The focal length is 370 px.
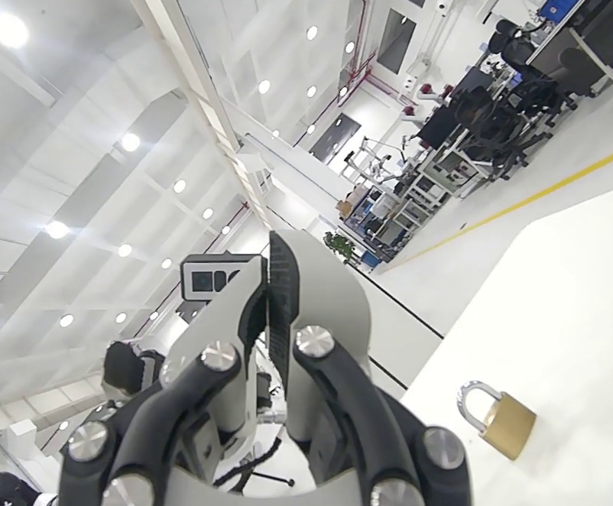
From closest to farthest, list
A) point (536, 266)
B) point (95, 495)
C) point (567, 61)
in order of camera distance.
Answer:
point (95, 495)
point (536, 266)
point (567, 61)

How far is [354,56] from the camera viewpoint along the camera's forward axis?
607.1cm

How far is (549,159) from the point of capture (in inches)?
136.98

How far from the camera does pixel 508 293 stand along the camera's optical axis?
1.747 ft

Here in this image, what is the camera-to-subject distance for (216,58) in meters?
3.693

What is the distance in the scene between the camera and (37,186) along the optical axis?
3.040 m

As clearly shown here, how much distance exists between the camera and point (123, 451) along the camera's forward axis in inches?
2.43

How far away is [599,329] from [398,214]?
5844mm

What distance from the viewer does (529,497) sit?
0.884 feet

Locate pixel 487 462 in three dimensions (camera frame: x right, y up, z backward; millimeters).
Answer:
(160, -182, -336)

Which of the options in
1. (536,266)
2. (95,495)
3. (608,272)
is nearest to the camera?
(95,495)

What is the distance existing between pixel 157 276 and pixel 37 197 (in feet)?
9.443

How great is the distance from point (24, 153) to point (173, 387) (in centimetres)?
373.0

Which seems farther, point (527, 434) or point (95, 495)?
point (527, 434)

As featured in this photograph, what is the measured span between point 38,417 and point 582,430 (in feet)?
21.014

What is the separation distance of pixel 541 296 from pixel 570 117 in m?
4.220

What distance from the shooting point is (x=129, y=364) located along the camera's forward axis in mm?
205

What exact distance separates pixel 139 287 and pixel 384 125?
4707mm

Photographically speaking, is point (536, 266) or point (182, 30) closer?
point (536, 266)

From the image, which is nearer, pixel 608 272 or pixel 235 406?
pixel 235 406

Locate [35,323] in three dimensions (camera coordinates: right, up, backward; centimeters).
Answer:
(-346.4, -90.7, -423.5)

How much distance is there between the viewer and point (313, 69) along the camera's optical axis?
577.8 cm

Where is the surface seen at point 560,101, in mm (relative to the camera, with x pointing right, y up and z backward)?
(2555, 1530, -3917)
